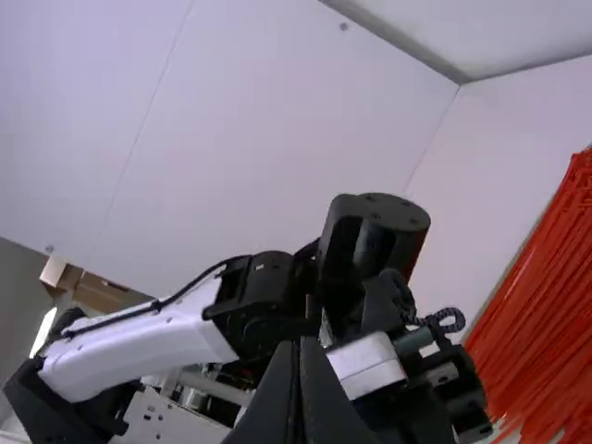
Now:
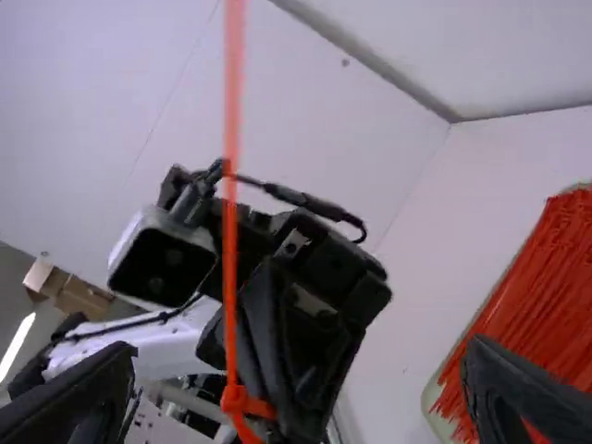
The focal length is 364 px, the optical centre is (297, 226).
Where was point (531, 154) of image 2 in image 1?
[550, 109]
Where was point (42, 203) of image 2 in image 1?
[41, 198]
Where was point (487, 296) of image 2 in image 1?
[508, 264]
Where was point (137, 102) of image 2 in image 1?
[128, 85]
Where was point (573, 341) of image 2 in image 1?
out of view
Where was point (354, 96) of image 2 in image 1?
[355, 63]
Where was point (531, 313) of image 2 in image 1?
[559, 279]
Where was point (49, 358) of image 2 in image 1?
[44, 357]
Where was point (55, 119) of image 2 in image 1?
[45, 110]
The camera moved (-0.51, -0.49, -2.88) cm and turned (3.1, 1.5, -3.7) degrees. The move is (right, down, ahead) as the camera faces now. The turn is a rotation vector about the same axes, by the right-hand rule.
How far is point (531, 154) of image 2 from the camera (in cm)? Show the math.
Match in image 1: (550, 109)
Lens distortion: small
Corrected for the turn = (550, 109) rotated by (-3.1, -1.5, 3.7) degrees = (539, 148)
Parallax in x = 539 - 531 = 8 px, too small to triangulate
Depth by eye ≈ 58.5 cm
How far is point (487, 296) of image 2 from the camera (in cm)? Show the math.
Match in image 1: (508, 264)
Lens distortion: small
Corrected for the turn = (508, 264) rotated by (-3.1, -1.5, 3.7) degrees = (494, 297)
Parallax in x = 494 - 487 = 7 px, too small to triangulate
Depth by eye ≈ 51.4 cm
